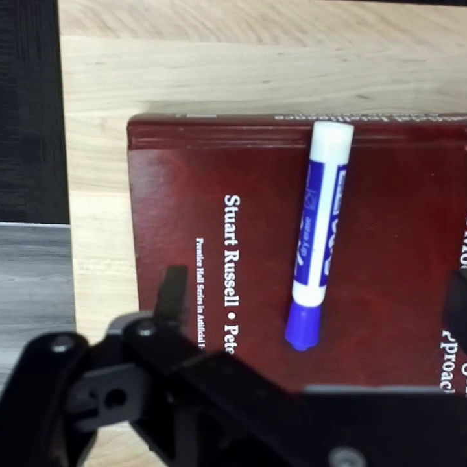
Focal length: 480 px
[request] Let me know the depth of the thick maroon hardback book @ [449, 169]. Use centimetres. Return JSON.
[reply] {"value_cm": 24.2}
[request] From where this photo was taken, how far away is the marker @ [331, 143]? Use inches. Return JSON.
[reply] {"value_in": 8.7}
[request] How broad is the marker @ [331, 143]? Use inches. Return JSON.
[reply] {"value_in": 0.7}
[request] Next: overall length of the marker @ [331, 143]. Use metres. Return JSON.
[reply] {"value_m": 0.121}
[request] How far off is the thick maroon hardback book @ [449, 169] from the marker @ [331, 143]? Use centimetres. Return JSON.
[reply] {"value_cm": 6.9}
